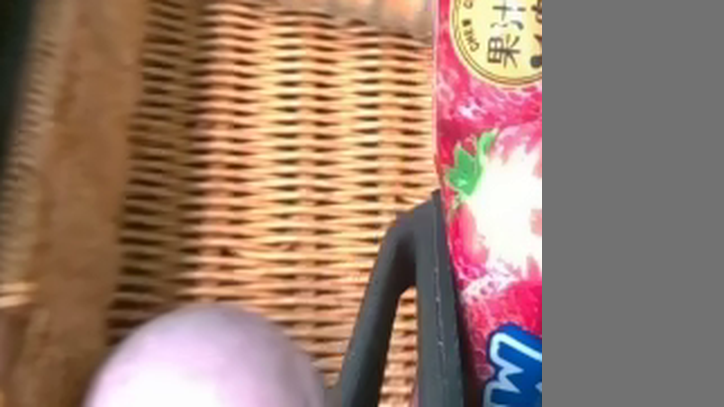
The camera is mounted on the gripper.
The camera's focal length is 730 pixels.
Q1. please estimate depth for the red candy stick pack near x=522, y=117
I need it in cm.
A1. About 9.5 cm

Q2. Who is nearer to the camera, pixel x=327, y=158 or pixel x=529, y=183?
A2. Pixel x=529, y=183

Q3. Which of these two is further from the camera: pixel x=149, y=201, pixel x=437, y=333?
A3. Pixel x=149, y=201

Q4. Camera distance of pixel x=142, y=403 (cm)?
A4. About 17.3 cm

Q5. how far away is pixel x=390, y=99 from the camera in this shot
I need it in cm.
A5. About 26.9 cm

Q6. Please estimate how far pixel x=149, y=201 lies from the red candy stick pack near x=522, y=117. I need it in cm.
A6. About 18.0 cm

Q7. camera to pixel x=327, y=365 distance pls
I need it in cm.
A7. About 23.0 cm

